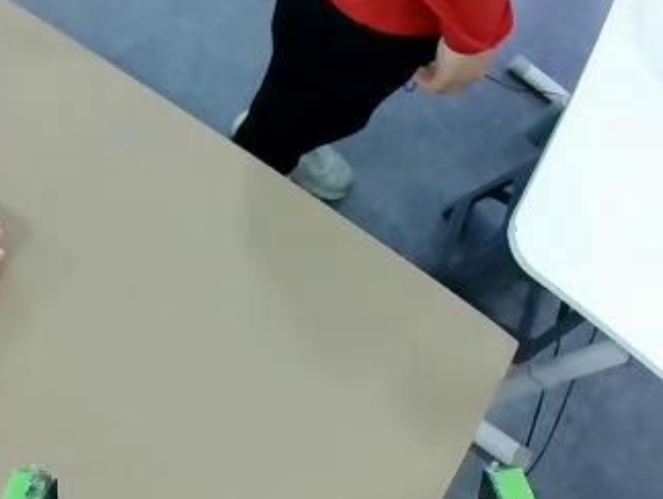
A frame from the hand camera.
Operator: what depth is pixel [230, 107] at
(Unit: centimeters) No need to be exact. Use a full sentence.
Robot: The camera is separated from pixel [230, 107] by 179 centimeters.
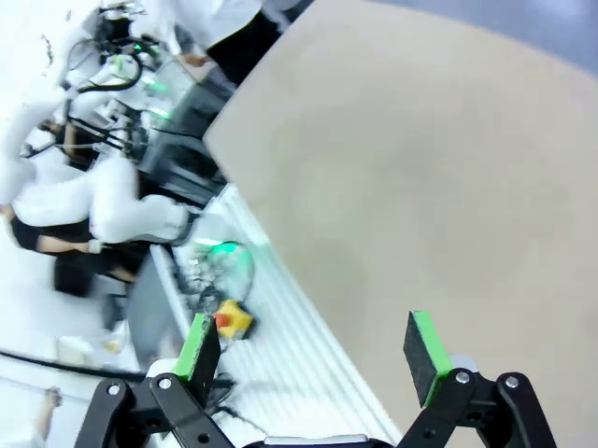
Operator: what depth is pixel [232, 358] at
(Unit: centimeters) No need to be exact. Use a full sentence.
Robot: The camera is separated from pixel [232, 358] by 87 centimeters.
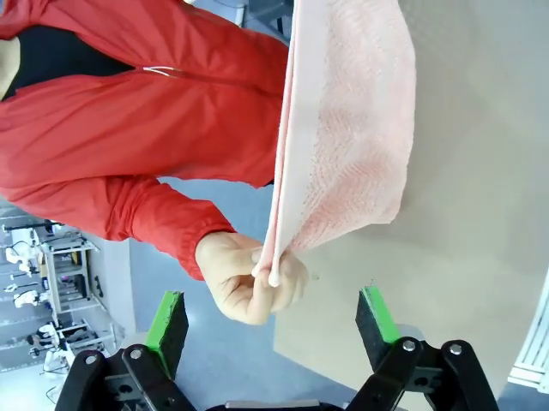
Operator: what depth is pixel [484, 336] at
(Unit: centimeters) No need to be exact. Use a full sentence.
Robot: The camera is separated from pixel [484, 336] by 47 centimeters.
